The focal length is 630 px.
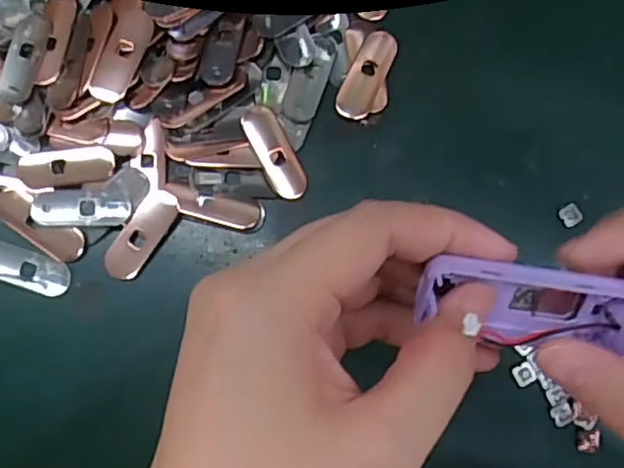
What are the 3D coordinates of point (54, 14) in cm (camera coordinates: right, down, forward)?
(-13.5, -11.5, 33.0)

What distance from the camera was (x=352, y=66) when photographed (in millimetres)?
334

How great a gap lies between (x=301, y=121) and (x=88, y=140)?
112 millimetres

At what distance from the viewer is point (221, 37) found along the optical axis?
0.328 metres

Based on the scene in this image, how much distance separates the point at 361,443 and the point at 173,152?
217 millimetres

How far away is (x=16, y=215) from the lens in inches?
12.73

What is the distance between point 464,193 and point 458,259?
167 millimetres

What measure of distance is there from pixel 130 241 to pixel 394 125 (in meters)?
0.150

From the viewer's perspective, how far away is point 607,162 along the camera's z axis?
0.333 metres

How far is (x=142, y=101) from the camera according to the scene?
1.062 ft

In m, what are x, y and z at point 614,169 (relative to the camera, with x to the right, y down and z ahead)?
(0.158, -0.034, 0.332)

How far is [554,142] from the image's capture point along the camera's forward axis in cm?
34.0

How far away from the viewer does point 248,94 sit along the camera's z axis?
33.0 centimetres

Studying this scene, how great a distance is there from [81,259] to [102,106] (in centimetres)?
7.9

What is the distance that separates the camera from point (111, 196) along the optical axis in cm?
32.2

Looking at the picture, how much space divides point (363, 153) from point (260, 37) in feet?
0.267

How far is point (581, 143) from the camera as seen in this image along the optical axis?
0.339 metres

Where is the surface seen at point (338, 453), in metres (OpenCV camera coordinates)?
(0.006, 0.050, 0.145)
